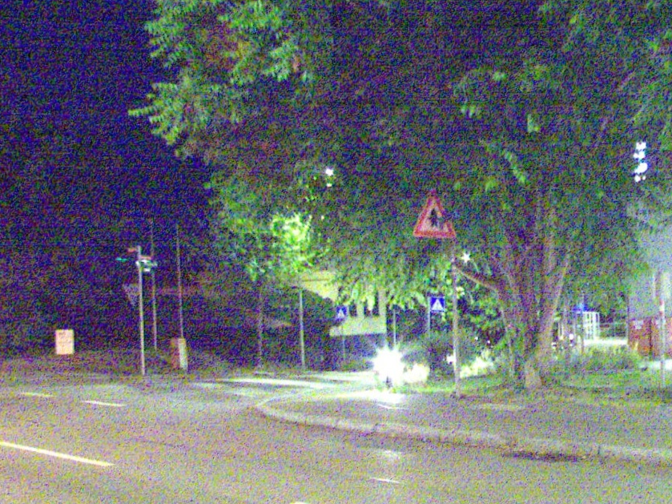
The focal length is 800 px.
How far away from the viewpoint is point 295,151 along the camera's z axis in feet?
40.9

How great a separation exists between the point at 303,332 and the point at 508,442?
31178mm

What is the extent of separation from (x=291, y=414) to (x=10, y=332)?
2325 centimetres

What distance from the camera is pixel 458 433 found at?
929 centimetres

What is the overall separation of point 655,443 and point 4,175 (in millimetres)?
28983

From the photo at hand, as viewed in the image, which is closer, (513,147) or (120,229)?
(513,147)

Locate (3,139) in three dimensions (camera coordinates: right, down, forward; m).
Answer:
(-11.87, -3.88, 32.15)

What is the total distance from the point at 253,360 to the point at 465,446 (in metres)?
30.6

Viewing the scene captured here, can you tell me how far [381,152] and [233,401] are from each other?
7.48 metres

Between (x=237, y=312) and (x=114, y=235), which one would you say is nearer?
(x=114, y=235)

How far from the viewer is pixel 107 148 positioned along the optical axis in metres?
33.6

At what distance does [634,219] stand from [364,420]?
4449 mm

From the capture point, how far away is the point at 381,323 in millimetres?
49758

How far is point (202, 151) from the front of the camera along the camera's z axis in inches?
461

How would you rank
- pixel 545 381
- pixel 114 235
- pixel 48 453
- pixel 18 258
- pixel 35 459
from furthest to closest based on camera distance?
pixel 114 235
pixel 18 258
pixel 545 381
pixel 48 453
pixel 35 459

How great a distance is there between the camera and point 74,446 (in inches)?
397

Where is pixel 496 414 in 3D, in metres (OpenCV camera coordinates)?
(2.11, 2.08, 10.22)

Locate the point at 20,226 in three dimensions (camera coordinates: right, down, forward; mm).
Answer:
(-11656, -840, 32820)

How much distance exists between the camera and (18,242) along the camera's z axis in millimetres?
31798

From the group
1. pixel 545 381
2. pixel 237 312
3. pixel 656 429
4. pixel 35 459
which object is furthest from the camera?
pixel 237 312

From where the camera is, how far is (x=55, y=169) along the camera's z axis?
1249 inches

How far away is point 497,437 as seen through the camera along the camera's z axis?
883cm

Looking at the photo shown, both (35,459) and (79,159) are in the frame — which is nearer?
(35,459)
